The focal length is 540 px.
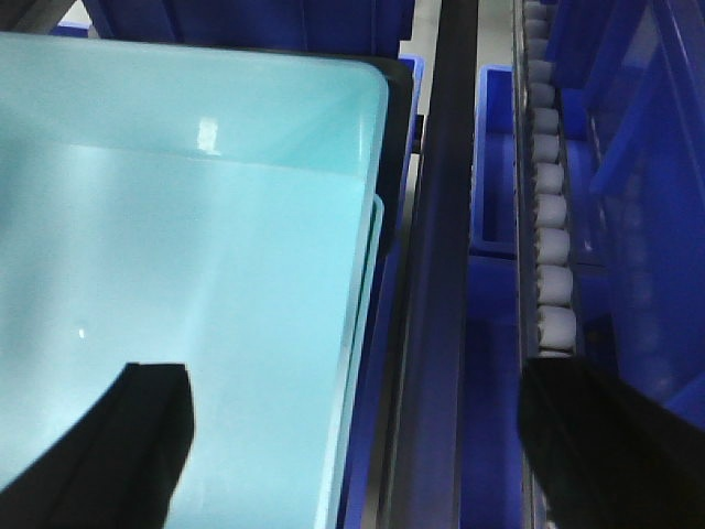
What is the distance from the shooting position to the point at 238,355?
0.31 meters

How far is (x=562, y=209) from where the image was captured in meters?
0.45

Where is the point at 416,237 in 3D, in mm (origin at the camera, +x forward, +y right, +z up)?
(376, 44, 7)

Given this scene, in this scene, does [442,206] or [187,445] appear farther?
[442,206]

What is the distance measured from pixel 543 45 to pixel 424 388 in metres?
0.41

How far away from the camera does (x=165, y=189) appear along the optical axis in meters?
0.35

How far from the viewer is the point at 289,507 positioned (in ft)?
0.95

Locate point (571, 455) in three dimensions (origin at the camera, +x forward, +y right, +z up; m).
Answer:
(0.084, 0.033, -0.032)

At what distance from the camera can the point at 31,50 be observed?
0.955 ft

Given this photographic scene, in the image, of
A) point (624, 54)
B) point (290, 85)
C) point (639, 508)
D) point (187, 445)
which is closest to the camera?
point (639, 508)

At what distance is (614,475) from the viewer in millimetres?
78

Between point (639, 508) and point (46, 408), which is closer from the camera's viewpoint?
point (639, 508)

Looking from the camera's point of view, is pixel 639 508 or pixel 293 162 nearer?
pixel 639 508

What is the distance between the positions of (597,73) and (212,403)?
1.305 feet

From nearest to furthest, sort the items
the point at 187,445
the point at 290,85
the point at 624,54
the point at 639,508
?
1. the point at 639,508
2. the point at 187,445
3. the point at 290,85
4. the point at 624,54

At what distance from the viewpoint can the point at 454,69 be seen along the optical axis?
48.0 centimetres

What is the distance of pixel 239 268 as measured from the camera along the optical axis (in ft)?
1.07

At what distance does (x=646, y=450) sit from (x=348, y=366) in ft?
0.51

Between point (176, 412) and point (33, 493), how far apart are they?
0.098 ft

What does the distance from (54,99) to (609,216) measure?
36.8cm

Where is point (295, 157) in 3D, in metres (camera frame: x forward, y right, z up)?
(0.348, -0.036, 0.058)

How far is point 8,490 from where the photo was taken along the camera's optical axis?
73mm

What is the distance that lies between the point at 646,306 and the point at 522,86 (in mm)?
294
